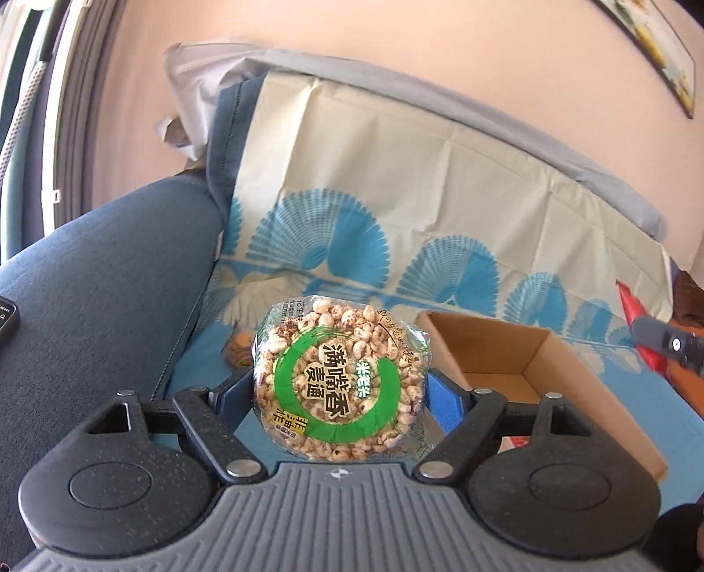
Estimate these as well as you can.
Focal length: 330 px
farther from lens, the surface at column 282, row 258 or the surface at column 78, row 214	The surface at column 78, row 214.
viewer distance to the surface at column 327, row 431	12 centimeters.
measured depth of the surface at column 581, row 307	80 centimeters.
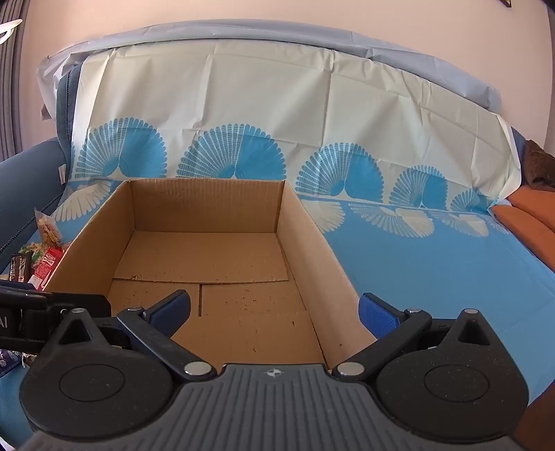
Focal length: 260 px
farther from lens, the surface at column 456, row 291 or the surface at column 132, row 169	The surface at column 132, row 169.
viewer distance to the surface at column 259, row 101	59 centimeters.
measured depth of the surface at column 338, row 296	24 centimeters.
